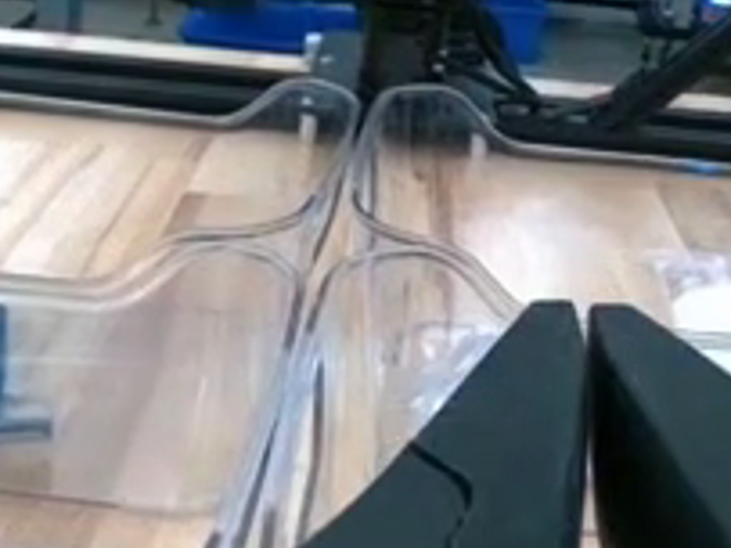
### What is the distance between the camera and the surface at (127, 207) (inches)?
24.9 inches.

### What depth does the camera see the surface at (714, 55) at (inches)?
About 28.5 inches.

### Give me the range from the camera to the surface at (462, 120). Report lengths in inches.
Approximately 29.3 inches.

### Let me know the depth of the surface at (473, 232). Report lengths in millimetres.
Close to 631 millimetres.

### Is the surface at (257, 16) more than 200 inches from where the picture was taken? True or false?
False.

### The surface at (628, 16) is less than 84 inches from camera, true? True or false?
False.

